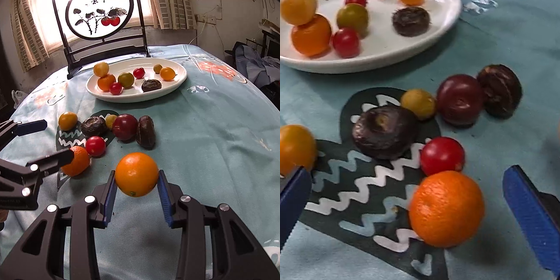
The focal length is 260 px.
### What is the distance between the dimpled orange @ [445, 208] and point [312, 24], measured point to point, in millimeters?
212

### If you stretched a string from point [501, 11] straight to point [529, 174], how long would it be, in millimeters?
212

### Check: the dimpled orange @ [445, 208] nearer than 70 mm to camera?
No.

### Of point [501, 11] and point [529, 174], which one is farther from the camera?
point [501, 11]

### Point [328, 224] — depth, in millimeters?
159

### What distance is point [312, 24] from the camera at, in millimeters?
221

### how much behind point [432, 231] is point [460, 119]
Measure in millimeters.
58

